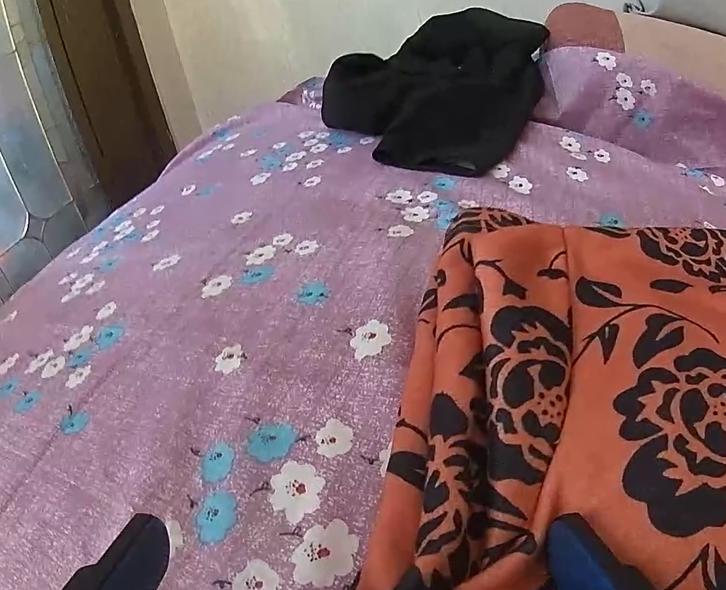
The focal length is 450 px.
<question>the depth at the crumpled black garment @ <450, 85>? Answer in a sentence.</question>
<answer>The picture puts the crumpled black garment @ <450, 85> at a depth of 17.7 in.</answer>
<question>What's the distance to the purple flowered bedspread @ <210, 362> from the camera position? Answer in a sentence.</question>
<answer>The purple flowered bedspread @ <210, 362> sits 9.2 in from the camera.</answer>
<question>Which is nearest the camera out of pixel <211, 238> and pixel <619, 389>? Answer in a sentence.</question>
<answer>Between pixel <211, 238> and pixel <619, 389>, the lens is nearest to pixel <619, 389>.</answer>
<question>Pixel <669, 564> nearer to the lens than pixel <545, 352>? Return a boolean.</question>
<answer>true</answer>
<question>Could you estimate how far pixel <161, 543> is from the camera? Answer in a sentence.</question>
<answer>Pixel <161, 543> is at a depth of 3.7 in.</answer>
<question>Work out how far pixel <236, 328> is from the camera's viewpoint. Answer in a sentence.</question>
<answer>The camera is separated from pixel <236, 328> by 10.0 in.</answer>
